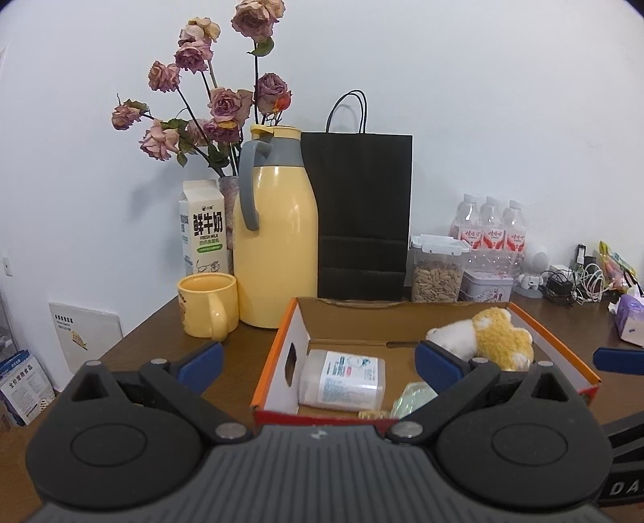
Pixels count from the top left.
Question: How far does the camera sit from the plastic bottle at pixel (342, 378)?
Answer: 27.6 cm

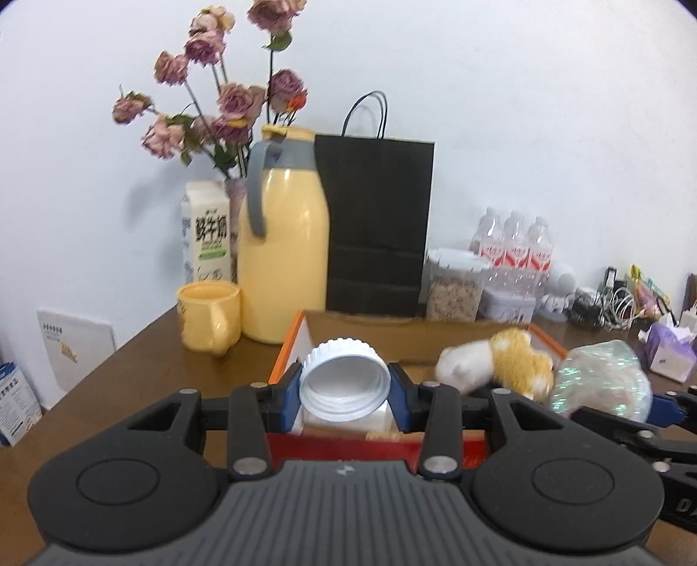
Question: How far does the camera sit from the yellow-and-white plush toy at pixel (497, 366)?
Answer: 31.9 cm

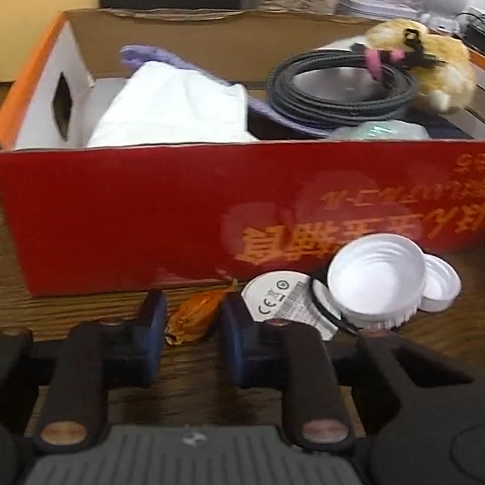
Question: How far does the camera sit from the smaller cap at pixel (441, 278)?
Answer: 17.9 cm

